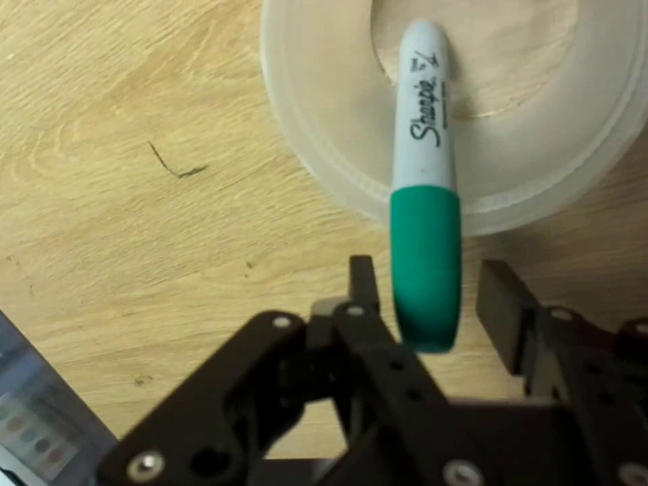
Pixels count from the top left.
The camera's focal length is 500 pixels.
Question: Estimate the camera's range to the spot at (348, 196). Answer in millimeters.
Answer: 190 millimeters

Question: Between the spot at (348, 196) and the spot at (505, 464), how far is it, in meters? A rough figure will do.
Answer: 0.12 meters

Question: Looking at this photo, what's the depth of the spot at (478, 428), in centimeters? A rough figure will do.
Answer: 9 centimeters

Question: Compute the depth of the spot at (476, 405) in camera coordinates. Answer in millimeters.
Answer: 96 millimeters

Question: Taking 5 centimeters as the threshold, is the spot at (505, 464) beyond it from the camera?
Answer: yes

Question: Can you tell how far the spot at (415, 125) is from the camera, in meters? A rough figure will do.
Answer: 0.17 meters

